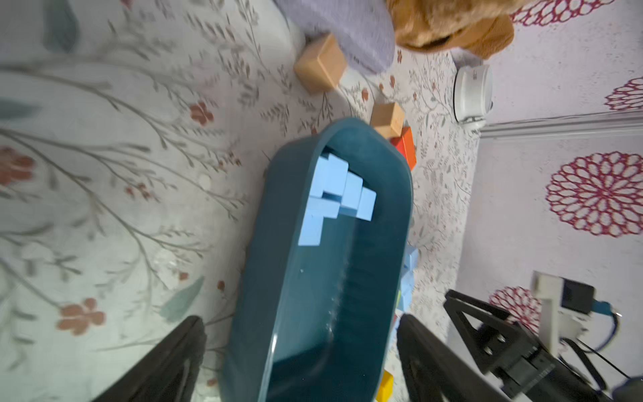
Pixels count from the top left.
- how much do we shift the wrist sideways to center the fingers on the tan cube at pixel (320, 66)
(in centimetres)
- 1.2 centimetres right.
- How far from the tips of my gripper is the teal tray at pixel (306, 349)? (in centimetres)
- 16.4 centimetres.
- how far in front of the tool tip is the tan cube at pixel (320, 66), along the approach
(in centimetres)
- 14.5 centimetres.
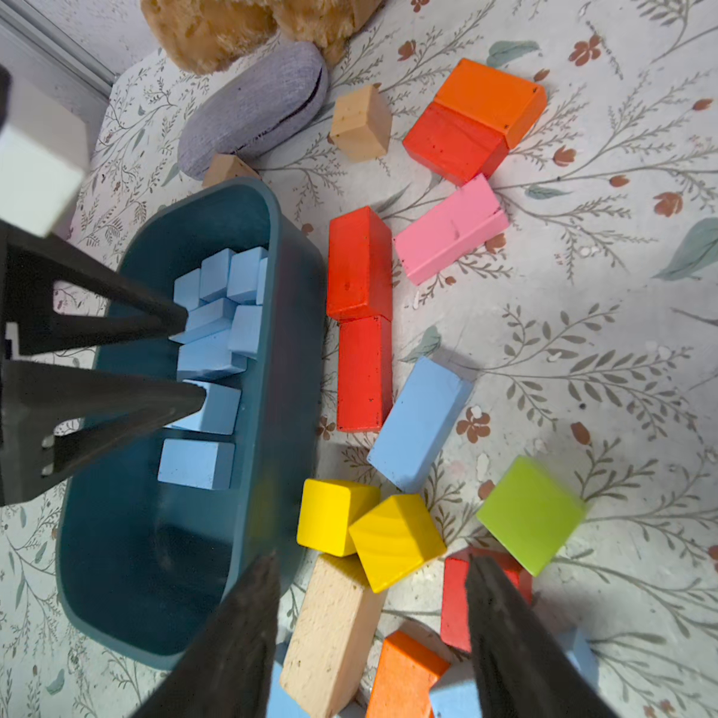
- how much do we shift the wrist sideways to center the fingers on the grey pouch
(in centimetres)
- 9.5 centimetres left.
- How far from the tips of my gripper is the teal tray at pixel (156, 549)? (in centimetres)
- 25.6 centimetres.
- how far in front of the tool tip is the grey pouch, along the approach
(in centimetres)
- 29.2 centimetres.
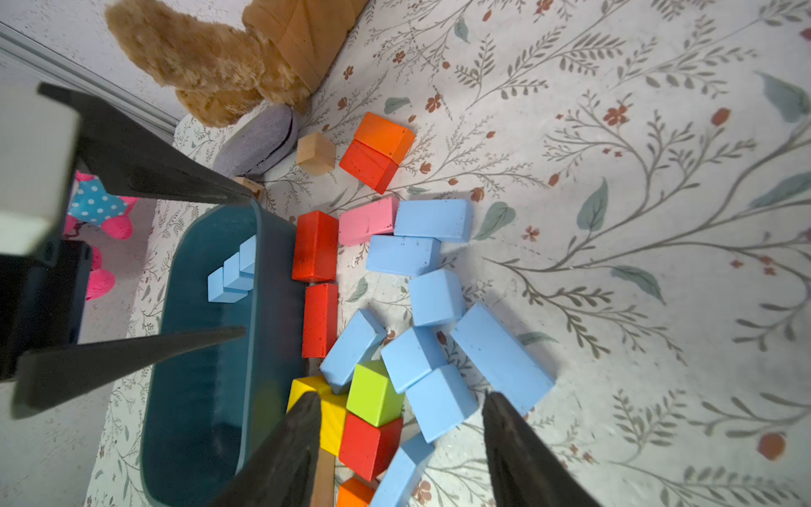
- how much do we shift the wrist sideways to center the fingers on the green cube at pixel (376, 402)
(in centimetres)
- 1.9 centimetres left.
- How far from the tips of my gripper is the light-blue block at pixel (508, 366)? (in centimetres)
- 9.9 centimetres.
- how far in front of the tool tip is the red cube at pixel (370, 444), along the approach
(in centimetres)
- 5.2 centimetres.
